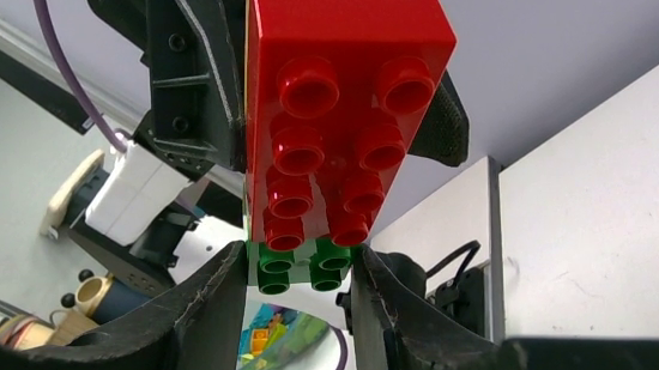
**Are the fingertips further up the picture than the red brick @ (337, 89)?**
No.

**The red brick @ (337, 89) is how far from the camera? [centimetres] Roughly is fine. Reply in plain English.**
The red brick @ (337, 89) sits about 7 cm away.

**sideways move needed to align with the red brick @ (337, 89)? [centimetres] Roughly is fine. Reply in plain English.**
1 cm to the right, more or less.

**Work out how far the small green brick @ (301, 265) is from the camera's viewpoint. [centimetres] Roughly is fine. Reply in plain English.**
Approximately 13 cm.

